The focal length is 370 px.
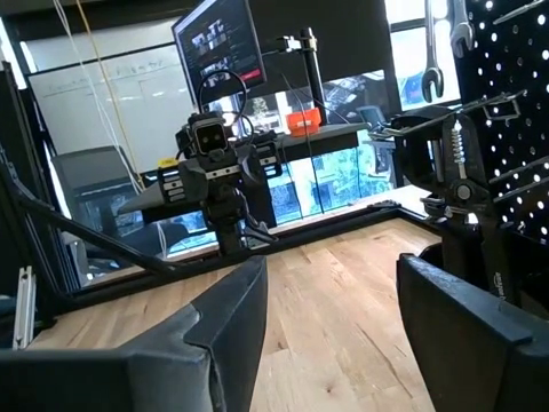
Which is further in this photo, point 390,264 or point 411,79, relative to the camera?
point 411,79

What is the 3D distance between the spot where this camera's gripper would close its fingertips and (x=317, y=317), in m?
0.403

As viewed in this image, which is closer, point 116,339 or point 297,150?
point 116,339

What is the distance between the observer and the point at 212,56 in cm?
134.9

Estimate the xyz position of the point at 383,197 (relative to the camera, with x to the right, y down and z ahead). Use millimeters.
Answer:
(273, -21, 908)

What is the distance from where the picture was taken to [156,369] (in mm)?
42

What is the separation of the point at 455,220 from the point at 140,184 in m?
2.772

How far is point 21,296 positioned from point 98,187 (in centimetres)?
218.5

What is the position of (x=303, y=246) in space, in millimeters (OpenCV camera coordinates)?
(62, 84, 767)

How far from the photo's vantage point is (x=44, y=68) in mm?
3294

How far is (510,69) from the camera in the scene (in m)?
0.301

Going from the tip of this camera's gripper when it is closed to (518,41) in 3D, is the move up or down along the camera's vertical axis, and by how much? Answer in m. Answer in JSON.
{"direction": "up", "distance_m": 0.152}

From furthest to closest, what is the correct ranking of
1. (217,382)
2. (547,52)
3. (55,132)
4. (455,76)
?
(55,132), (455,76), (547,52), (217,382)

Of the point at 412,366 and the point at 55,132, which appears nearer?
the point at 412,366

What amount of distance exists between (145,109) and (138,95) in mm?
128

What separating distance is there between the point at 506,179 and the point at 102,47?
11.899 feet

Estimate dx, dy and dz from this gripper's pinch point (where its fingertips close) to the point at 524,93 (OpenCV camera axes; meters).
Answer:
(0.190, -0.113, 0.186)

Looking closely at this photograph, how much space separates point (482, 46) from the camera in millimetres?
325

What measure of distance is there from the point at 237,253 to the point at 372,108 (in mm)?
3036

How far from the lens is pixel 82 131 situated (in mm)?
3130

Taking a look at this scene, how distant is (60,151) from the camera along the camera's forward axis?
3.141 meters

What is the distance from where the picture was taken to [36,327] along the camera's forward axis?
26.72 inches

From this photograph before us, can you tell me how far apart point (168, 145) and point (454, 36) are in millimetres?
3019

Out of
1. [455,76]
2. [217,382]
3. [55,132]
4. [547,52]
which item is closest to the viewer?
[217,382]

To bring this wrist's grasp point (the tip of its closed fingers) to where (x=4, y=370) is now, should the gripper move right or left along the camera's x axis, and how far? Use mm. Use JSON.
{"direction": "left", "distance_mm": 44}

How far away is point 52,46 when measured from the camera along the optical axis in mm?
3300

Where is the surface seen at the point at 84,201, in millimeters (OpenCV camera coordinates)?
(-1341, -28, 2711)
